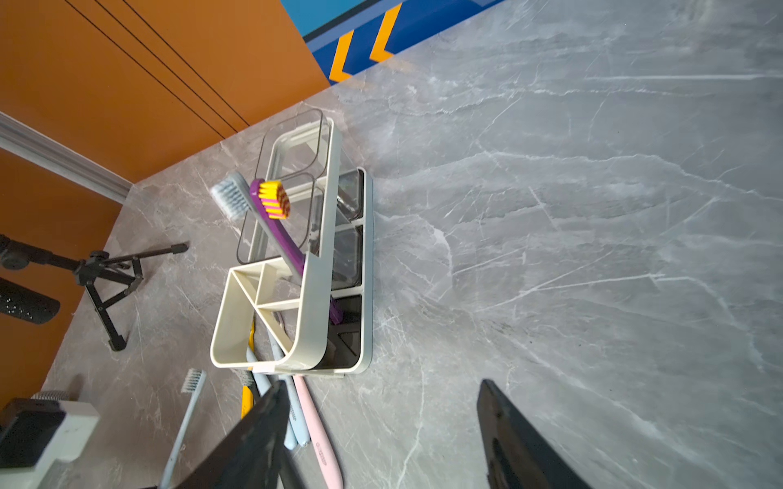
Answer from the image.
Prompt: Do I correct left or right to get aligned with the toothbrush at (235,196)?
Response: Left

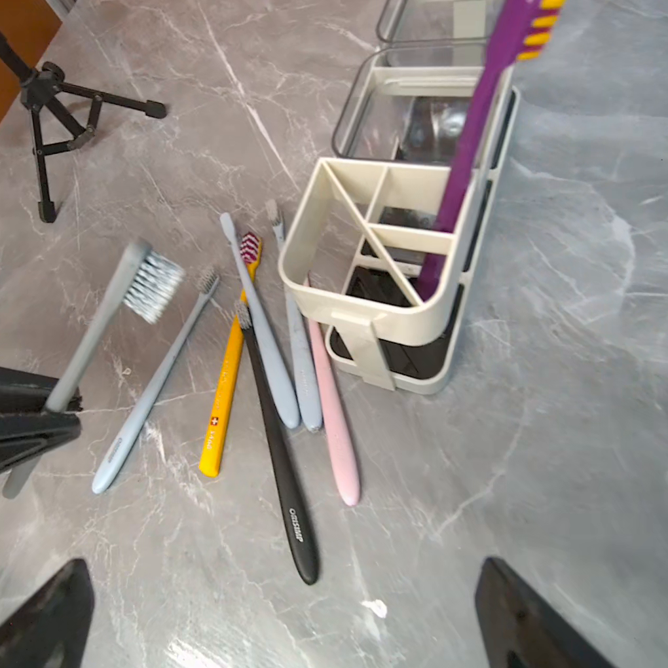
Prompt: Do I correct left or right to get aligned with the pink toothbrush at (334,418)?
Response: Right

